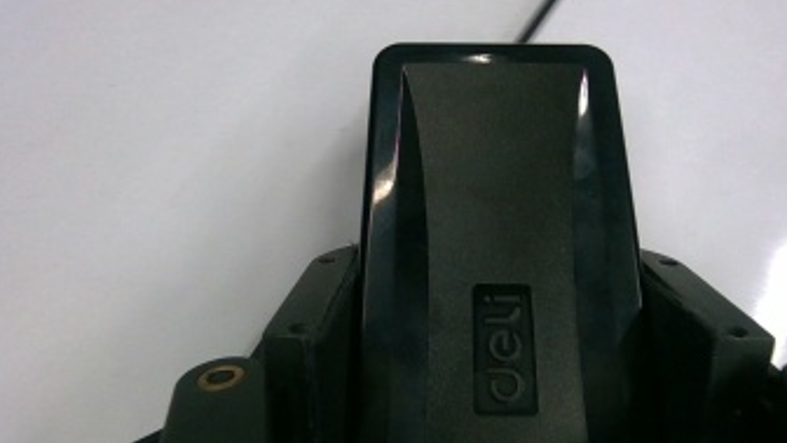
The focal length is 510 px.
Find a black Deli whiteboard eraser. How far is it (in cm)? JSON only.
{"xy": [495, 312], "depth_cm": 7.8}
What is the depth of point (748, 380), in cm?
6.4
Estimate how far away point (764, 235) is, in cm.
12.2
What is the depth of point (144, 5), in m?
0.159
